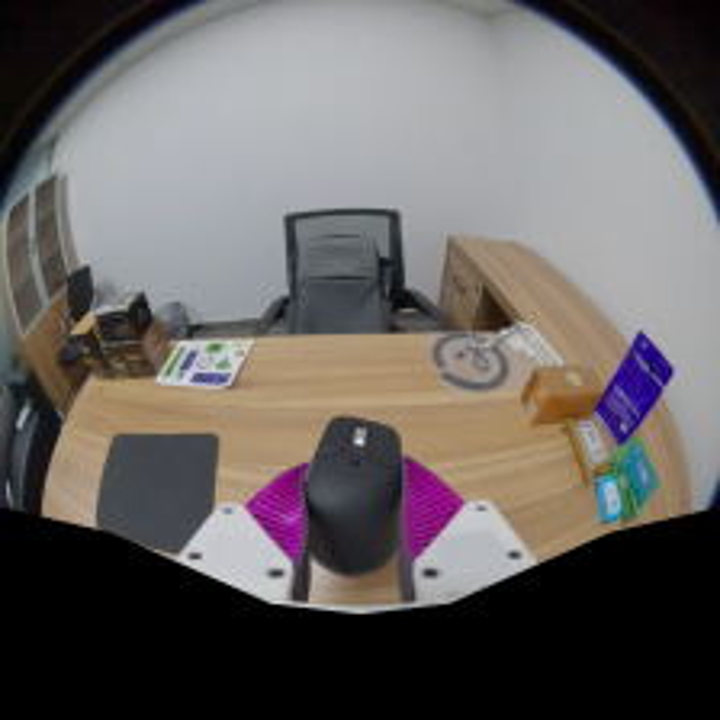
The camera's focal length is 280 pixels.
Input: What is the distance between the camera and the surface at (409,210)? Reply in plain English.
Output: The range from the camera to the surface at (409,210) is 1.42 m.
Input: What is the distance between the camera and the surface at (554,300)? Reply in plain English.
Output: The range from the camera to the surface at (554,300) is 0.76 m.
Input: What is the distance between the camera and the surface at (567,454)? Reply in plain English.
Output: The range from the camera to the surface at (567,454) is 0.35 m.
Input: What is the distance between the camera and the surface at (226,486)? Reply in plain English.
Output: The range from the camera to the surface at (226,486) is 0.33 m.
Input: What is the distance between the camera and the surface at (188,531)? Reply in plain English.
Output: The range from the camera to the surface at (188,531) is 0.27 m.
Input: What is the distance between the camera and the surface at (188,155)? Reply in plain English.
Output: The range from the camera to the surface at (188,155) is 1.04 m.
